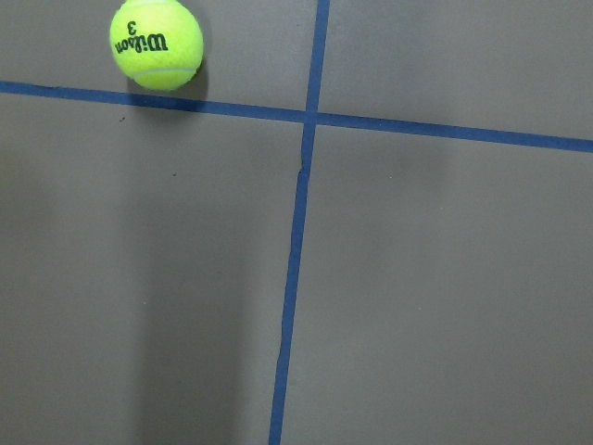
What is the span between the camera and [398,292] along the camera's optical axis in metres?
0.359

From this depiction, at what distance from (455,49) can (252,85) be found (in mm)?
171

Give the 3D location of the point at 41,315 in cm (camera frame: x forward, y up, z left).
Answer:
(37.0, -8.2, 22.2)

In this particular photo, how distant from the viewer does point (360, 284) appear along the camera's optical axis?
360mm

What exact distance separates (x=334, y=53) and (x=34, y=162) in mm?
273

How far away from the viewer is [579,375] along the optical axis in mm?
355

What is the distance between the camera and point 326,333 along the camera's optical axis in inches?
14.24

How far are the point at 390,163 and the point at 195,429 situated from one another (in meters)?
0.280

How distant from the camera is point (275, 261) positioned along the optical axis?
0.362 m

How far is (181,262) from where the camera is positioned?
14.37 inches

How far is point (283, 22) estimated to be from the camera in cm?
35.8

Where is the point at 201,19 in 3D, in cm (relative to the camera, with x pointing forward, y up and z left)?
(36.0, 17.0, 8.1)

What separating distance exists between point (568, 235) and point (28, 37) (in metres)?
0.486

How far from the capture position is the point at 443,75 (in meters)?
0.355

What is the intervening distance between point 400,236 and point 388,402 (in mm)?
140

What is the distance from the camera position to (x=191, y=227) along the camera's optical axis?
1.195ft

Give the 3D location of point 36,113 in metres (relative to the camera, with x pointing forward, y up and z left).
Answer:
(0.367, 0.092, 0.224)

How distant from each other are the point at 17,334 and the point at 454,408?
380 mm
